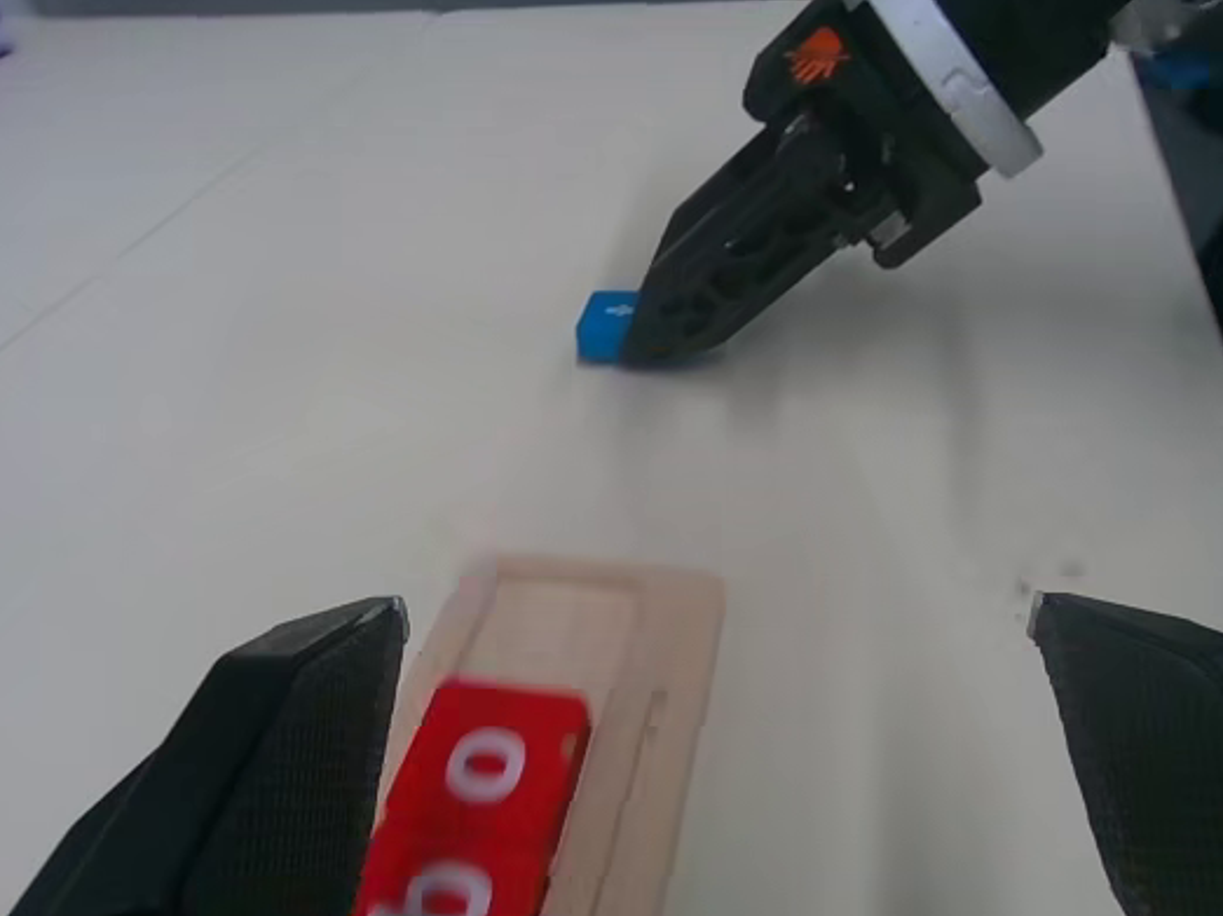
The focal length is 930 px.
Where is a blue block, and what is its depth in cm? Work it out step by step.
Location: (607, 317)
Edges: (590, 361), (617, 291)
Size in pixels = √((617 - 590)² + (361 - 291)²) = 75 px
True size ≈ 2.2 cm
Distance from the camera = focal length · true size / size in pixels = 930 · 2.2 / 75 = 27.3 cm
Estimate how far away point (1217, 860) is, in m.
0.07
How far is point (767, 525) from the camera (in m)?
0.22
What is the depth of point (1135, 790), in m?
0.09
